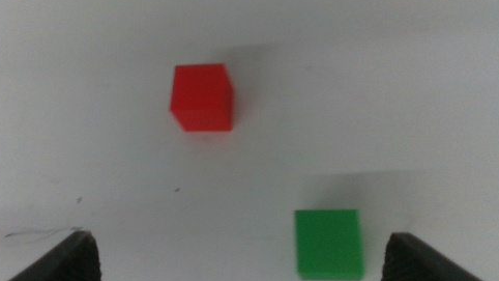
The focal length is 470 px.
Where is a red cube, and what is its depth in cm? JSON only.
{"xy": [202, 97], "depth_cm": 43.1}
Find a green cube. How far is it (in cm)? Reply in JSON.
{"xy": [328, 245], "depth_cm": 35.2}
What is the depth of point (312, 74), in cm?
46.8
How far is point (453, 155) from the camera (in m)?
0.402
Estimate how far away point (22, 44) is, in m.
0.595
